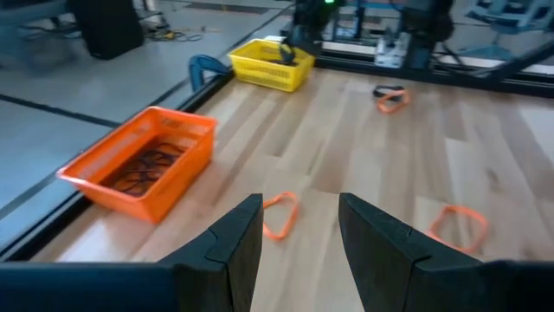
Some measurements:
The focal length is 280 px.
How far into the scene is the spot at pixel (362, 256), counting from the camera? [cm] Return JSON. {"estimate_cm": 8.3}
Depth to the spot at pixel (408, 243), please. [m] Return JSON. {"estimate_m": 0.066}
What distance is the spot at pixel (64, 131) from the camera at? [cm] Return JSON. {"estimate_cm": 197.4}
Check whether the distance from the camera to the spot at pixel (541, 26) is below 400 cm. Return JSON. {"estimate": true}
